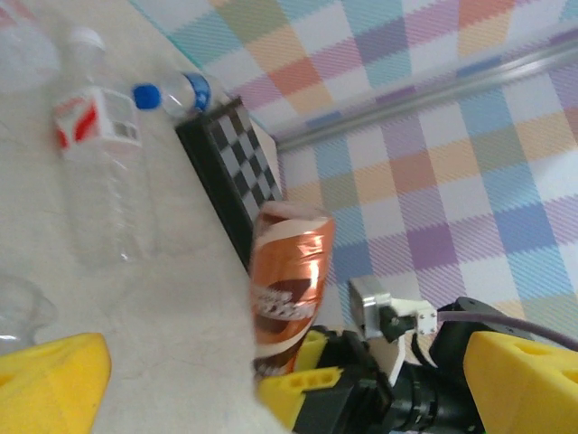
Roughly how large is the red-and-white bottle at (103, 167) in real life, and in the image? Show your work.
Physical size ≈ 22.2 cm
Edge pixels: (79, 27), (120, 260)
Apparent size = √((120 - 79)² + (260 - 27)²) = 237 px
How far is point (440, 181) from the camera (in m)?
0.78
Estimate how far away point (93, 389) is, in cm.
8.6
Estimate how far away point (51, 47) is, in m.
0.27
